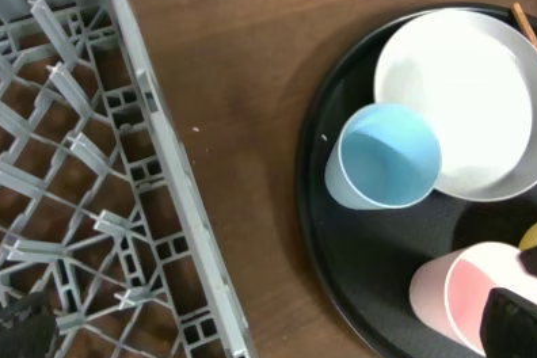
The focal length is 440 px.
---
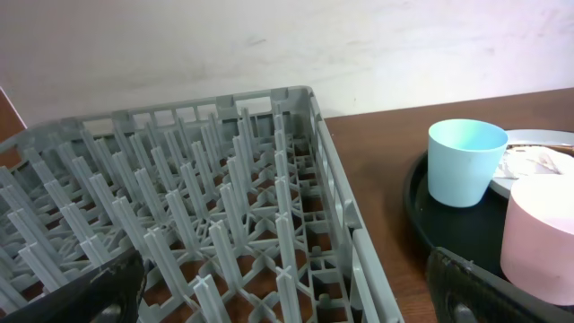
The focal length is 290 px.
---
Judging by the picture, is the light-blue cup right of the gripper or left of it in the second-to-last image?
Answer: Right
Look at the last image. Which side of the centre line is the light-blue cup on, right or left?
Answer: Right
